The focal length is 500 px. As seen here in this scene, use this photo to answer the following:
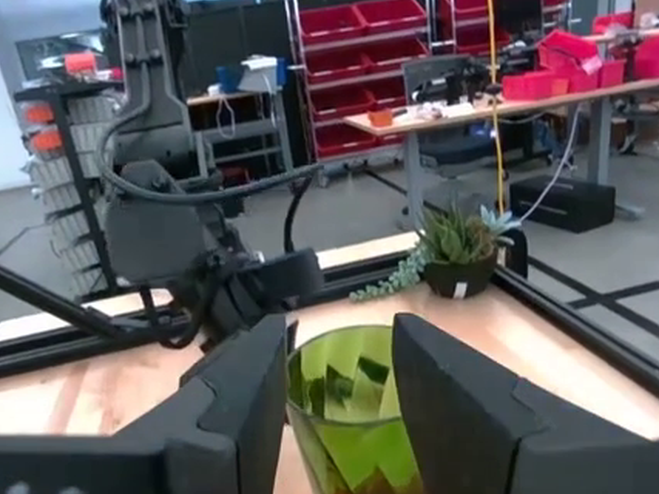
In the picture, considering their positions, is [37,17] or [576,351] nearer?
[576,351]

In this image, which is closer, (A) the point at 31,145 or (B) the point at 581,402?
(B) the point at 581,402

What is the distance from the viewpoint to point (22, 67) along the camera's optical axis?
4499 millimetres

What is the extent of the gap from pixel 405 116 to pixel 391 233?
2.467ft

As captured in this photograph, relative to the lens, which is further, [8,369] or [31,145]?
[31,145]

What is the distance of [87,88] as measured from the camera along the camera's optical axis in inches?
89.62

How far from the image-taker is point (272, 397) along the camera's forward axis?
7.8 cm

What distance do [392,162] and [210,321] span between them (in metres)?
4.341

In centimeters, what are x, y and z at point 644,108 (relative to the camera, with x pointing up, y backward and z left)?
(100.4, -377.6, -227.6)

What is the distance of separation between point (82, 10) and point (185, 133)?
203.52 inches

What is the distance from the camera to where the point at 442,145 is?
3132mm

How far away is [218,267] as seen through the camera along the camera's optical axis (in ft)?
1.153

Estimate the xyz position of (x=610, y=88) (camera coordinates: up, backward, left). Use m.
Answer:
(0.780, -2.551, -1.377)

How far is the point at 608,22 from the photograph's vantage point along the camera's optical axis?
3442mm

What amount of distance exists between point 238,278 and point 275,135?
142.83 inches

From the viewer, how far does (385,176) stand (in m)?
4.220

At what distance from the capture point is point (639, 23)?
3311 millimetres
